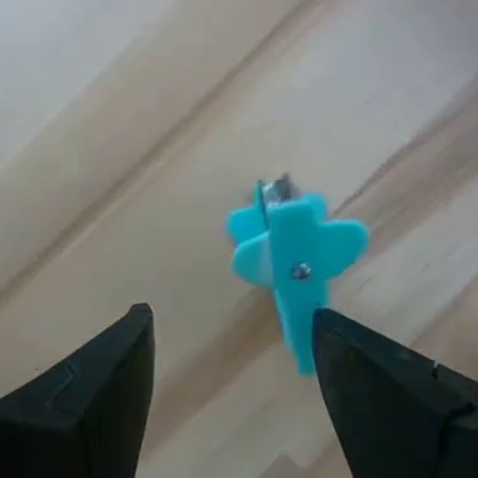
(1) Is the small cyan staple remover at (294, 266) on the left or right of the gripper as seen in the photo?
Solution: right
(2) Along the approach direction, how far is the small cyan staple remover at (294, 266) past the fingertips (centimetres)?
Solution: 2.3
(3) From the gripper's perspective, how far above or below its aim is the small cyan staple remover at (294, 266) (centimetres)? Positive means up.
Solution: 0.7
